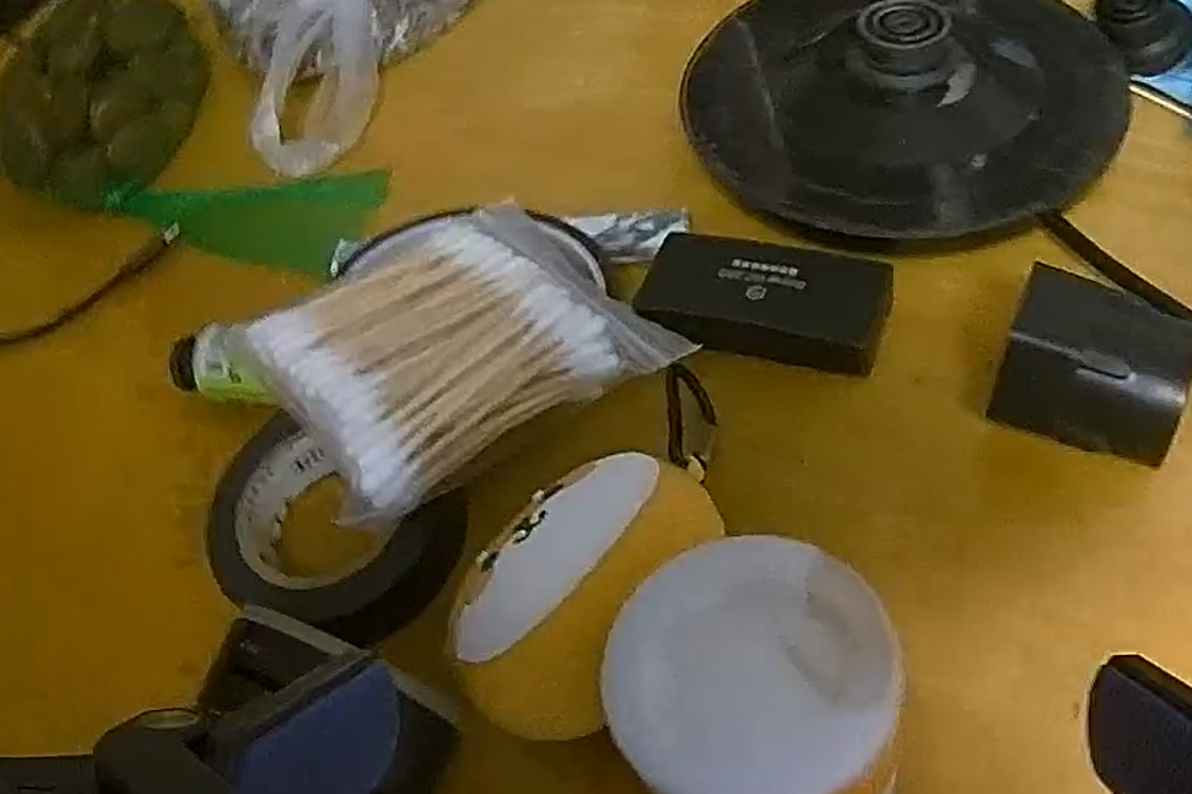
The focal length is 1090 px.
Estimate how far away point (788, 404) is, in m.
0.293
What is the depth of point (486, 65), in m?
0.408
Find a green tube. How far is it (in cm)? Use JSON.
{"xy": [212, 365], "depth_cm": 30.1}
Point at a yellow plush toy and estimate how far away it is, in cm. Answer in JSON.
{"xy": [566, 593], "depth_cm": 21.2}
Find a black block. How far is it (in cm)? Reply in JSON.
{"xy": [1095, 365], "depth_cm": 24.9}
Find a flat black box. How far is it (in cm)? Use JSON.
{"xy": [762, 302], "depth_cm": 29.9}
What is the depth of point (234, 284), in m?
0.352
